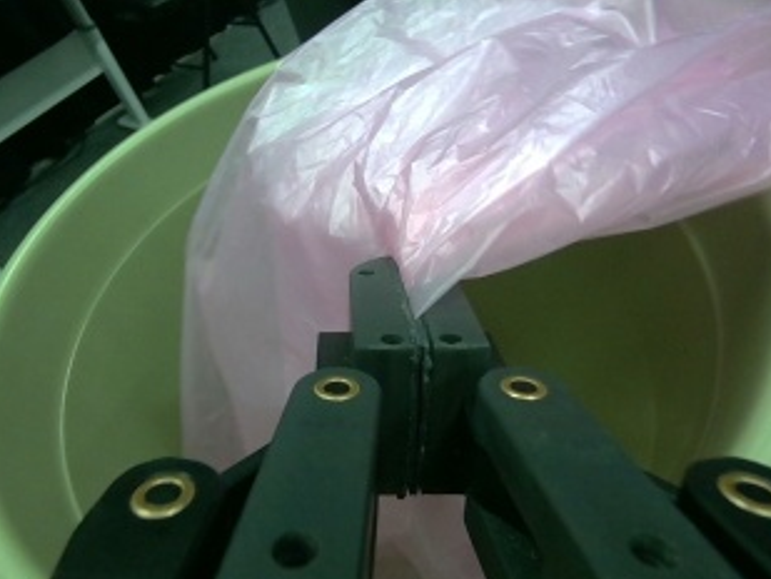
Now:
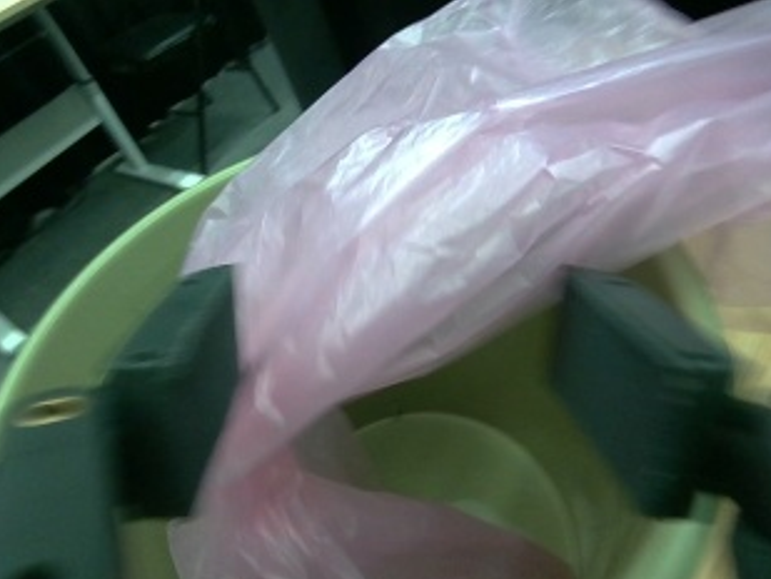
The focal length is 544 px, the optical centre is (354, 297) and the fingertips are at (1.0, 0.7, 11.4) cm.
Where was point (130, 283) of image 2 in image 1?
[140, 188]
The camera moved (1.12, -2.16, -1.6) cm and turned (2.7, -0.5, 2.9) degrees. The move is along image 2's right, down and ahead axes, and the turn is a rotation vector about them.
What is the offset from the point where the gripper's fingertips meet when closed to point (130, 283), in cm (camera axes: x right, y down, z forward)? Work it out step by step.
Same point in image 1: (140, 188)
Lens distortion: small
Corrected for the turn = (140, 188) rotated by (-2.7, 0.5, -2.9) degrees = (143, 225)
Disparity in y = 225 - 283 = -58 px
Pixels from centre = 225 - 297 = -72 px
Depth = (focal length * move down - pixels from centre * move ahead) / disparity = (544 * (-2.16) - (-72) * (-1.6)) / (-58) = (-1175.04 - 115.2) / (-58) = -1290.24 / (-58) = 22.2 cm
Right of the camera = (x - centre x) * depth / focal length = (130 - 354) * 22.2 / 544 = -9.1 cm
Down from the camera = (y - centre y) * depth / focal length = (283 - 297) * 22.2 / 544 = -0.6 cm
Offset = (right, down, depth) - fingertips = (-9.1, -0.6, 22.2) - (1.0, 0.7, 11.4) = (-10.1, -1.3, 10.8) cm
Would closing now pinch that exact spot? no
